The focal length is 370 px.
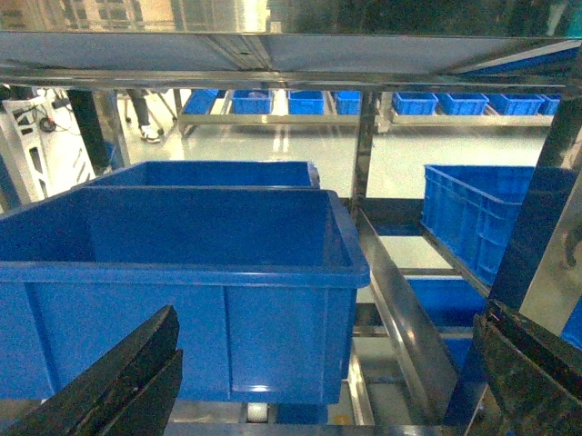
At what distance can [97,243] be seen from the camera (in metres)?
0.685

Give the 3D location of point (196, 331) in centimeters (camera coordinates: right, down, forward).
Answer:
(-10.3, 10.6, 37.1)

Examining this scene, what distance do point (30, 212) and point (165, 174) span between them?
452mm

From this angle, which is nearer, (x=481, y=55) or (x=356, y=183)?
(x=481, y=55)

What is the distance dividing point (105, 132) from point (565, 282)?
1012 millimetres

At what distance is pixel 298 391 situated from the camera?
1.311ft

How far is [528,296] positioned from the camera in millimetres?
262

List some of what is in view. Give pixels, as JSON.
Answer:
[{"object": "rail", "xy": [408, 319]}]

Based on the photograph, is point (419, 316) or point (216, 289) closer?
point (216, 289)

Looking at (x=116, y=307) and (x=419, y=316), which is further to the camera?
(x=419, y=316)

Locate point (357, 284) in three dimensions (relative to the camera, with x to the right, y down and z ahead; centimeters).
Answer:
(5.3, 5.2, 33.1)

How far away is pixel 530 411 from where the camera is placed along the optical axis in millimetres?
82

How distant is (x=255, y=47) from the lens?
24.3cm

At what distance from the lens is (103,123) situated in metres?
0.930

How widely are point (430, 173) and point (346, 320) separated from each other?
0.705m

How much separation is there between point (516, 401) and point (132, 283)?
1.103ft

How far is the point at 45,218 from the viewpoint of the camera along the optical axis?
57.2cm

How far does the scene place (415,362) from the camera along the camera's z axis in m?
0.500
